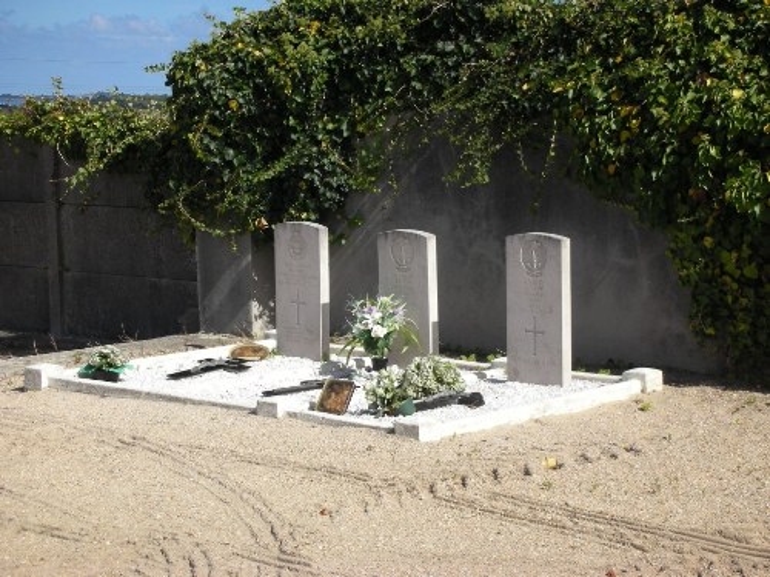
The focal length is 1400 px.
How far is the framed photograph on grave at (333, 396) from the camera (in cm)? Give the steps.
Opposite edges: (343, 378), (330, 413)
True span ≈ 25.4 cm
Apparent span = √((343 - 330)² + (413 - 378)²) = 37 px
Distance from the camera = focal length × true span / apparent span = 1400 × 25.4 / 37 = 961.1 cm
